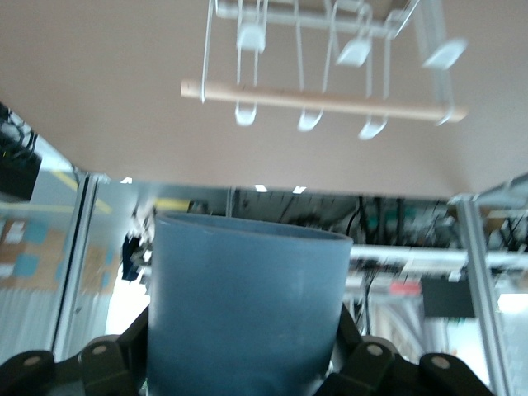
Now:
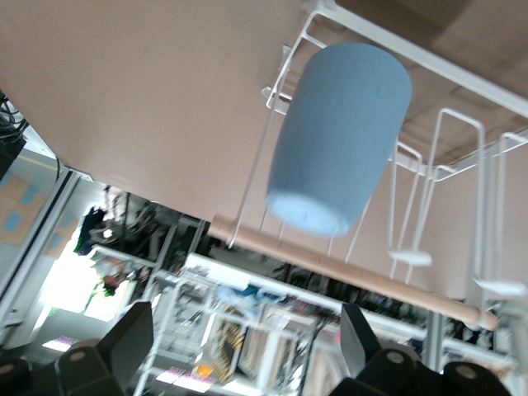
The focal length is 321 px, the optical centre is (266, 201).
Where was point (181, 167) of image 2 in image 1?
[176, 128]
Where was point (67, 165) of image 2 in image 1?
[83, 170]
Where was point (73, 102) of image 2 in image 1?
[63, 91]
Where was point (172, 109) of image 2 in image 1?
[144, 60]
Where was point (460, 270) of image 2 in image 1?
[470, 149]
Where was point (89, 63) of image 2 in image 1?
[60, 36]
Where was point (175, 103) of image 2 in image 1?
[144, 51]
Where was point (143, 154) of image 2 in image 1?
[140, 127]
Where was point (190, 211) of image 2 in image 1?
[204, 180]
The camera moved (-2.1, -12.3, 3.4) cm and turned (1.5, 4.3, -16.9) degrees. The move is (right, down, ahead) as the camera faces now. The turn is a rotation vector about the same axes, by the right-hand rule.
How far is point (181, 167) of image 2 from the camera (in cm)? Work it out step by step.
Match in image 1: (176, 128)
Lens distortion: small
With the camera's turn undone = (176, 128) rotated by (-1.5, -4.3, 16.9) degrees = (175, 108)
Disparity in y = 108 - 167 = -59 px
Pixels from centre = 108 - 201 = -93 px
Depth = (focal length · move down - pixels from centre · move ahead) / disparity = (321 · (-12.3) - (-93) · 3.4) / (-59) = (-3948.3 - (-316.2)) / (-59) = -3632.1 / (-59) = 61.6 cm
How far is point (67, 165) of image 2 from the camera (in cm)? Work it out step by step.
Match in image 1: (83, 170)
Lens distortion: small
With the camera's turn undone = (83, 170) rotated by (-1.5, -4.3, 16.9) degrees = (68, 120)
Disparity in y = 120 - 165 = -45 px
Pixels from centre = 120 - 201 = -81 px
Depth = (focal length · move down - pixels from centre · move ahead) / disparity = (321 · (-12.3) - (-81) · 3.4) / (-45) = (-3948.3 - (-275.4)) / (-45) = -3672.9 / (-45) = 81.6 cm
